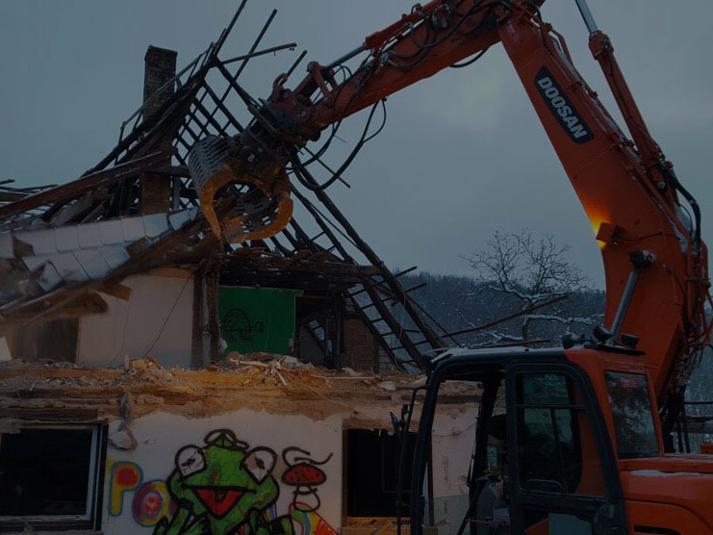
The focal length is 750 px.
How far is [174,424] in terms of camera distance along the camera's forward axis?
8.60 m

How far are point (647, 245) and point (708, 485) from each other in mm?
2918

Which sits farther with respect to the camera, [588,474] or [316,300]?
[316,300]

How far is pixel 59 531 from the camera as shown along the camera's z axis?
7.95m

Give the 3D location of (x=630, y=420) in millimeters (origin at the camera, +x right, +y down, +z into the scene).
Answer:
(1669, 937, 4677)

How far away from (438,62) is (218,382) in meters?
4.52

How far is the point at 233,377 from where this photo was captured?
9010mm

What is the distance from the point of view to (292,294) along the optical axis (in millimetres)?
14797

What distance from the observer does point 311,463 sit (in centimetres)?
913

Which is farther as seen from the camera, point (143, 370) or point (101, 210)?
point (101, 210)

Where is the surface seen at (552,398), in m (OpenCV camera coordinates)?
(1.17, 0.79, 4.56)

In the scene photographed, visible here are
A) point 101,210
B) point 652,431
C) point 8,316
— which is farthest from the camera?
point 101,210

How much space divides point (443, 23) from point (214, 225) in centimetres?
367

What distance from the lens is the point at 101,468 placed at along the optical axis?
27.0 ft

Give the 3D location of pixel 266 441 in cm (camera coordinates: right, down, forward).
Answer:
(-109, 209, 896)

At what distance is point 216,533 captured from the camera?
336 inches

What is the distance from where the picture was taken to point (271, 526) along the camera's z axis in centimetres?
878

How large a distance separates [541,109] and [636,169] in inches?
44.9

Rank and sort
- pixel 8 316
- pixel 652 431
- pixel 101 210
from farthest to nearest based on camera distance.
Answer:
pixel 101 210 > pixel 8 316 > pixel 652 431

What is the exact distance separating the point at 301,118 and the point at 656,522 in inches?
242

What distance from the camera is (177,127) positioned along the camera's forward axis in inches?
568

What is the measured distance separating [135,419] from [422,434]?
4.54 meters

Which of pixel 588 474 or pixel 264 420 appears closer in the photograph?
pixel 588 474
